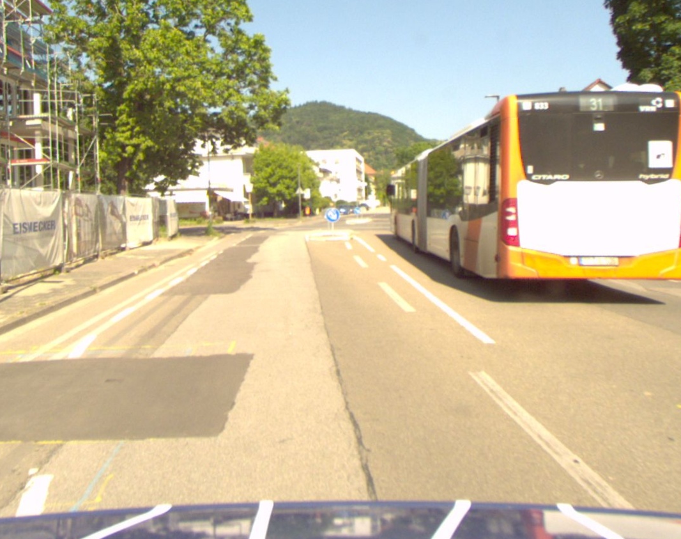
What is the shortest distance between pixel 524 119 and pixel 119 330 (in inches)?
245

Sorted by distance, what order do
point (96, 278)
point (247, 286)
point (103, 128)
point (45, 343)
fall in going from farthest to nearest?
point (103, 128)
point (96, 278)
point (247, 286)
point (45, 343)

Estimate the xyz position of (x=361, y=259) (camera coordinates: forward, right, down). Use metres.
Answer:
(16.58, 0.41, -0.32)

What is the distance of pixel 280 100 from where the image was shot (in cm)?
3044

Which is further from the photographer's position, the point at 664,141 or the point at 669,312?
the point at 669,312

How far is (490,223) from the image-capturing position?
904 centimetres

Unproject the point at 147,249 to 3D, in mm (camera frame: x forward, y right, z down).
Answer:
(22171, -7788, -794)

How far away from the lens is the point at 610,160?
309 inches

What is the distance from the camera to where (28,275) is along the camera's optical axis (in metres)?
11.5

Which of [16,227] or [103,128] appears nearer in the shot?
[16,227]

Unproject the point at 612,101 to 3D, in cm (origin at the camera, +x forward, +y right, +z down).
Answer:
(782, 340, -218)

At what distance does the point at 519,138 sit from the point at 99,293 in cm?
844

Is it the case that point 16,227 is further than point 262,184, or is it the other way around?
point 262,184

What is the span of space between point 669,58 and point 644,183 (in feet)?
63.9

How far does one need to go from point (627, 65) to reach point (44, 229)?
82.1ft

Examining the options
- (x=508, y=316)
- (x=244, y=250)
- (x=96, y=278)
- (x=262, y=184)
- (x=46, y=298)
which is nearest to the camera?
(x=508, y=316)

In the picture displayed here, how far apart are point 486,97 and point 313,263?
13.0 m

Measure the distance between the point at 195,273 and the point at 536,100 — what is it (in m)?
9.73

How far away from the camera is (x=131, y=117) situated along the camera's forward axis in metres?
28.8

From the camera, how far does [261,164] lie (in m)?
60.6

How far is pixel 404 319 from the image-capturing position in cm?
821

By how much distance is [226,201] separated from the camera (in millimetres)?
61853

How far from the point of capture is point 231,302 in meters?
10.2
